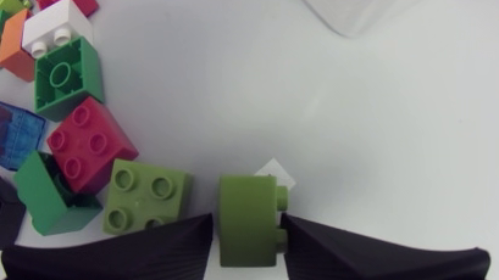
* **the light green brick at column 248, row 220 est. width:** 2 cm.
